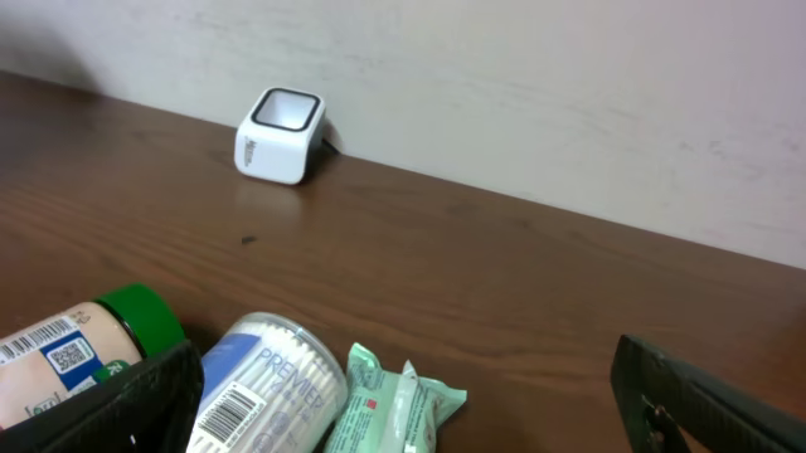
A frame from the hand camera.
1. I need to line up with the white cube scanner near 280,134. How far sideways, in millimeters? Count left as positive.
+146
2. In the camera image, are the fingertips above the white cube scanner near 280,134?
no
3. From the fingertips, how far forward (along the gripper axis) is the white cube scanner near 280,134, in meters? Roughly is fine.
0.42
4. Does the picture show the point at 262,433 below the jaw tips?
yes
